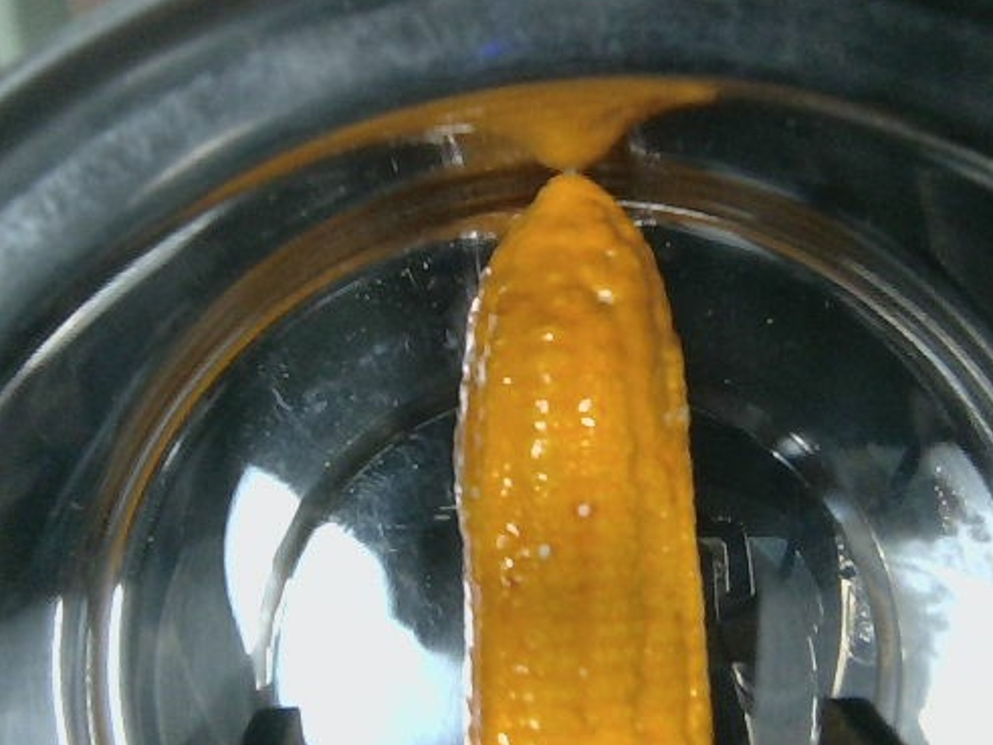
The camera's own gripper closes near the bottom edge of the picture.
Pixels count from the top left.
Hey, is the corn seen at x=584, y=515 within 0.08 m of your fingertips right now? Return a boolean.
True
